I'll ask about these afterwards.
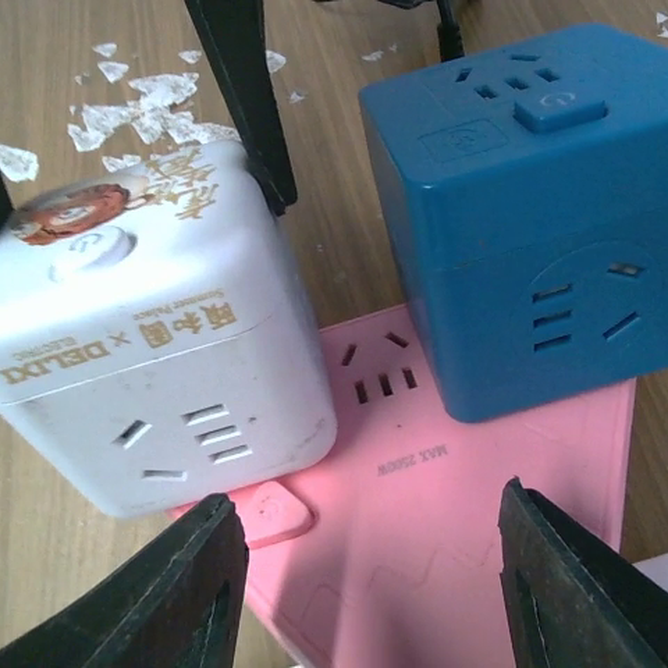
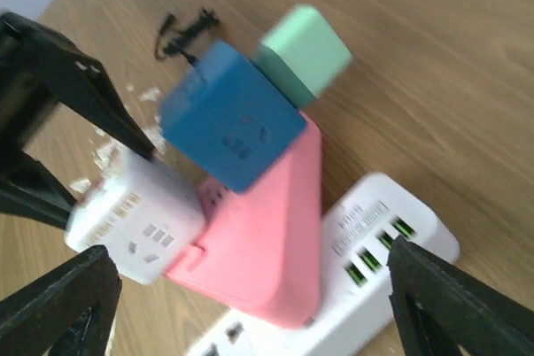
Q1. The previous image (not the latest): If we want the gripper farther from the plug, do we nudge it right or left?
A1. left

